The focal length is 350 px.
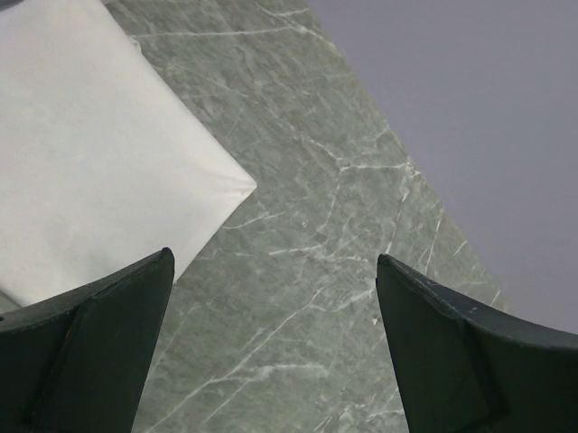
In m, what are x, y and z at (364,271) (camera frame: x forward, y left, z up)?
(0.507, -0.110, -0.075)

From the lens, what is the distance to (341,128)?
1.746ft

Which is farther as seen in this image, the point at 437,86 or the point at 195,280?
the point at 437,86

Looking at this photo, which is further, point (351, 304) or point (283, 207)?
point (351, 304)

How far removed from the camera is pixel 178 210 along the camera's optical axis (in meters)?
0.327

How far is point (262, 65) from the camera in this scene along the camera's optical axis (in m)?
0.463

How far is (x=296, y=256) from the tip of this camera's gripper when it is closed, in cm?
29.3

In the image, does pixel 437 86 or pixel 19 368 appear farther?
pixel 437 86

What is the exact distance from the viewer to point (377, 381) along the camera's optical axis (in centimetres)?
48.3

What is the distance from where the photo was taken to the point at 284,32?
1.630ft

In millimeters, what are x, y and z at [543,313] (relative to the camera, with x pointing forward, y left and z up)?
(719, -526, -195)

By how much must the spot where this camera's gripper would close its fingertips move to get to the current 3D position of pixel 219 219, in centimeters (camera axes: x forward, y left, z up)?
(19.8, 6.1, 1.7)

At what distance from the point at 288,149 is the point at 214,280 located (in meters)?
0.197

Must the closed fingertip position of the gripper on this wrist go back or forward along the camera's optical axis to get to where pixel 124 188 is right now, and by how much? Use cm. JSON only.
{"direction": "forward", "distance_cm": 15.6}

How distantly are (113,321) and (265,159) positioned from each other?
0.355 metres

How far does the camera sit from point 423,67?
0.517m

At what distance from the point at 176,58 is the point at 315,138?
0.205 meters

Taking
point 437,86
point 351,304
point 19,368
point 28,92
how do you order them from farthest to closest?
1. point 437,86
2. point 351,304
3. point 28,92
4. point 19,368

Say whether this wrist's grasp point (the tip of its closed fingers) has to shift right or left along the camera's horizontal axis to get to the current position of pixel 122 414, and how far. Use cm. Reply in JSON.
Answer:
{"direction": "left", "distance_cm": 4.4}

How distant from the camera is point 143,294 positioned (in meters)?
0.119

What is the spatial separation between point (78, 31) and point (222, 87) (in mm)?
155

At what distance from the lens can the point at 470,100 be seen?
51.3cm

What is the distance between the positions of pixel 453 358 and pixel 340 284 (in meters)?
0.401

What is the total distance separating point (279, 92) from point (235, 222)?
0.194 m

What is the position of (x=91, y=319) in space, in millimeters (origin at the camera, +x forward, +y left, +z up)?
(89, 50, -26)

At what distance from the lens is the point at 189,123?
0.352 meters

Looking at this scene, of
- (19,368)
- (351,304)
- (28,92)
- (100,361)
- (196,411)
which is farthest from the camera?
(351,304)
